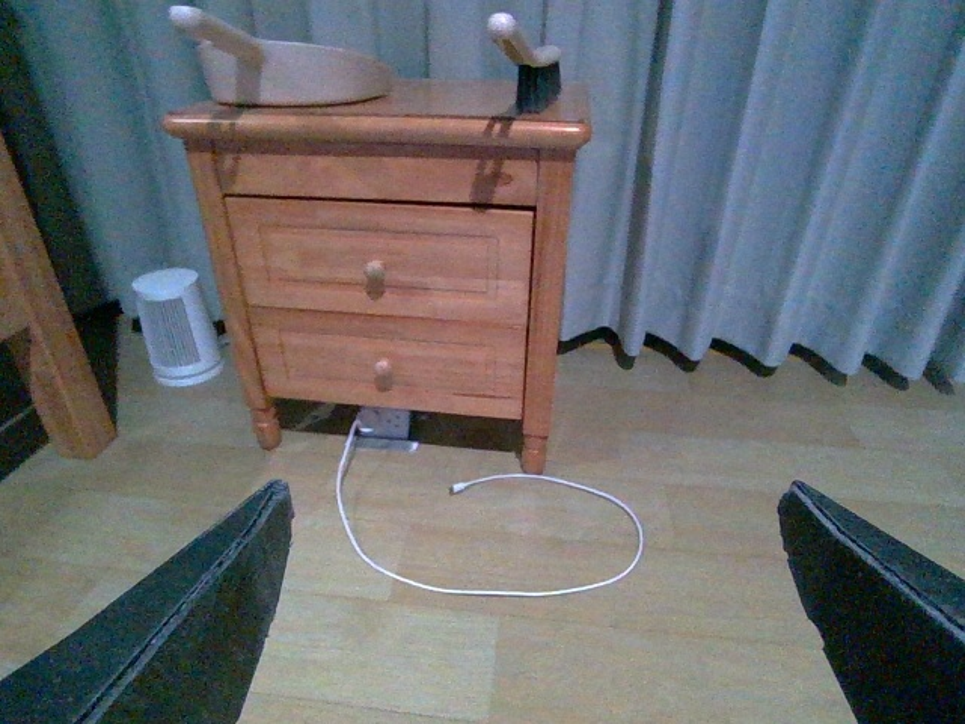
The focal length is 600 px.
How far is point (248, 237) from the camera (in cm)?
73.6
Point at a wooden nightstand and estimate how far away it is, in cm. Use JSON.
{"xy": [386, 233], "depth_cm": 70.5}
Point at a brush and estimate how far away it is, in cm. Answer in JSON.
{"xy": [537, 83], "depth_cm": 68.7}
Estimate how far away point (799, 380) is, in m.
1.137
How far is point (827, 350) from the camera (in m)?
0.994
